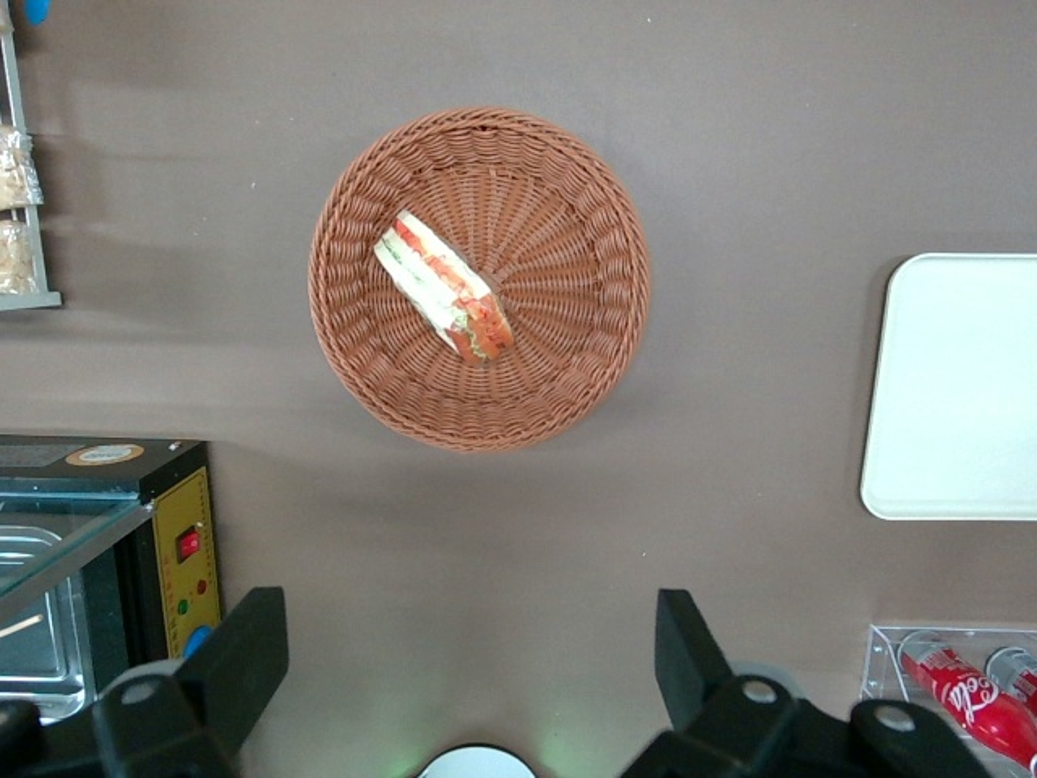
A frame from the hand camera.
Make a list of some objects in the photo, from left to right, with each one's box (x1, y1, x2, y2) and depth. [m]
- packaged bread: [0, 220, 37, 295], 0.568 m
- metal oven tray: [0, 525, 96, 721], 0.549 m
- black yellow toaster oven: [0, 436, 220, 720], 0.519 m
- brown wicker basket: [309, 109, 650, 451], 0.572 m
- packaged bread: [374, 211, 514, 363], 0.470 m
- clear plastic bin: [860, 624, 1037, 778], 0.683 m
- white rectangular tray: [862, 253, 1037, 520], 0.621 m
- red soda bottle: [898, 631, 1037, 778], 0.567 m

